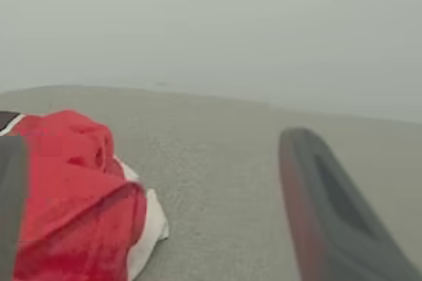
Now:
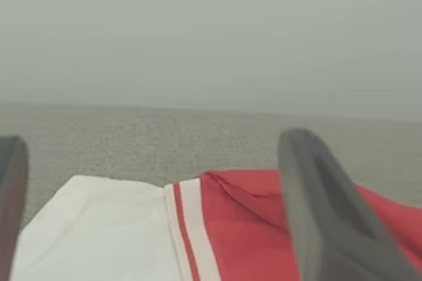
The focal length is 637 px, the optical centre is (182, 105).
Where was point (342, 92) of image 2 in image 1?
out of view
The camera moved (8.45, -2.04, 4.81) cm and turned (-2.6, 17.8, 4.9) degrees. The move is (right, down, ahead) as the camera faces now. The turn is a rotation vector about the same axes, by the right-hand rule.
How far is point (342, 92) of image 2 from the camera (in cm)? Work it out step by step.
Match in image 1: out of view, so can't triangulate
Estimated depth ≈ 65.4 cm
